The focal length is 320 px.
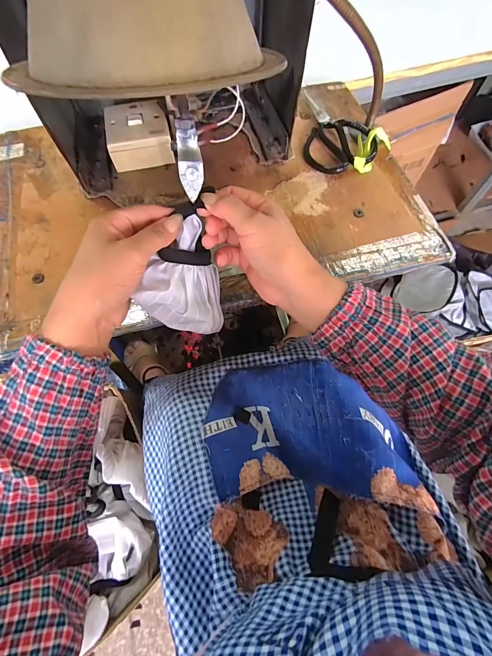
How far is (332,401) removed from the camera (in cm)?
42.6

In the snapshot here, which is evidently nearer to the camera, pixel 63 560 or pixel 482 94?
pixel 63 560

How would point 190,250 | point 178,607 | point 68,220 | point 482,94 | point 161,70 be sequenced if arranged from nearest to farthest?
point 161,70 → point 190,250 → point 178,607 → point 68,220 → point 482,94

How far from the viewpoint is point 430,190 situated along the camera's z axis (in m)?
1.278

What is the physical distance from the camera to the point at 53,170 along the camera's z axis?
475 mm

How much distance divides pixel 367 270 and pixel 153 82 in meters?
0.297

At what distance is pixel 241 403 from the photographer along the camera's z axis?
1.532 feet

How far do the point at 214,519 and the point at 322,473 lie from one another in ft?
0.506

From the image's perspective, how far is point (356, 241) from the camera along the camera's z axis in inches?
16.47

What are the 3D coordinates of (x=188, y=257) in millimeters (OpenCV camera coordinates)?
(-53, -64, 290)

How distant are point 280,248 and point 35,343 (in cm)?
20.1

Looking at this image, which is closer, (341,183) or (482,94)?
(341,183)

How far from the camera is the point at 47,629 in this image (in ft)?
0.683

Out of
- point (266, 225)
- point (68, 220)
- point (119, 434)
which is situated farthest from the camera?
point (119, 434)

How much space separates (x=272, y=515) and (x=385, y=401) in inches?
9.54

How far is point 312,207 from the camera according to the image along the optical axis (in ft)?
1.454

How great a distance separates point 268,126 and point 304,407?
0.432m

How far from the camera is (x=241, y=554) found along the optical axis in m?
0.389

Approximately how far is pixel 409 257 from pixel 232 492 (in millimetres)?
375

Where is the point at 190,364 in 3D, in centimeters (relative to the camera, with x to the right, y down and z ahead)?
(-19.8, 13.0, 114.6)

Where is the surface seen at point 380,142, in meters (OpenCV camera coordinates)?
(0.206, -0.283, 0.488)

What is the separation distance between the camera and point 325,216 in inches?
17.16
